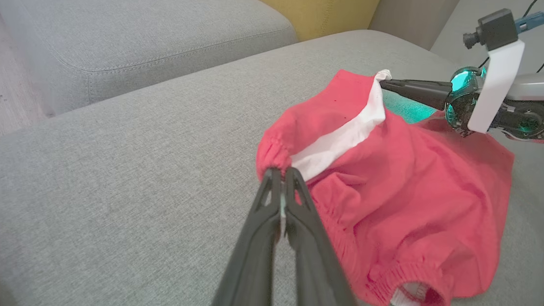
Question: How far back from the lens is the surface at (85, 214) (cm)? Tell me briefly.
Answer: From where the picture was taken, the surface at (85, 214) is about 19 cm away.

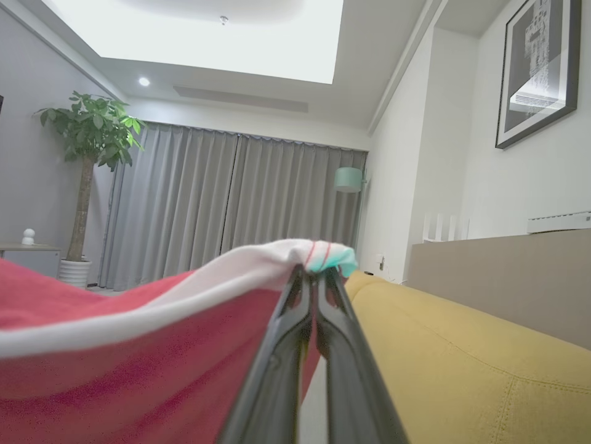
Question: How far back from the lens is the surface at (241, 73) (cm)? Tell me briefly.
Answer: From where the picture was taken, the surface at (241, 73) is about 304 cm away.

